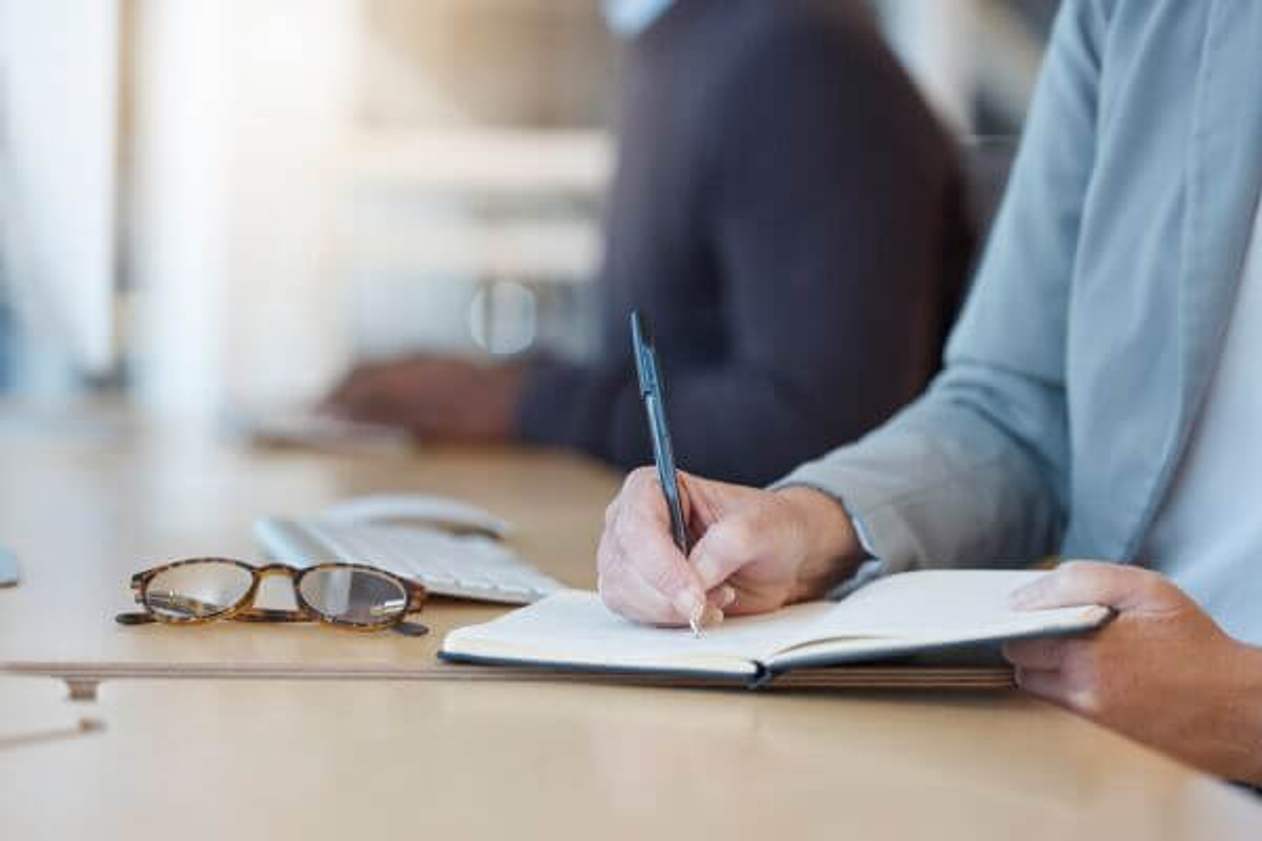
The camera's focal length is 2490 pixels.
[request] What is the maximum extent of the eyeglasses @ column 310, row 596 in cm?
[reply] 12.6 centimeters.
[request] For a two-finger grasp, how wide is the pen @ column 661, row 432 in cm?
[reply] 0.9 centimeters.
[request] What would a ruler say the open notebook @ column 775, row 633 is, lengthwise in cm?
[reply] 26.8 centimeters.
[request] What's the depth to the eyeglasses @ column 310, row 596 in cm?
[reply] 107.7 centimeters.
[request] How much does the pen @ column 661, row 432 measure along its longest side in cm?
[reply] 14.2 centimeters.
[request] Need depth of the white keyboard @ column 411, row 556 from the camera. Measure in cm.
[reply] 122.1 centimeters.
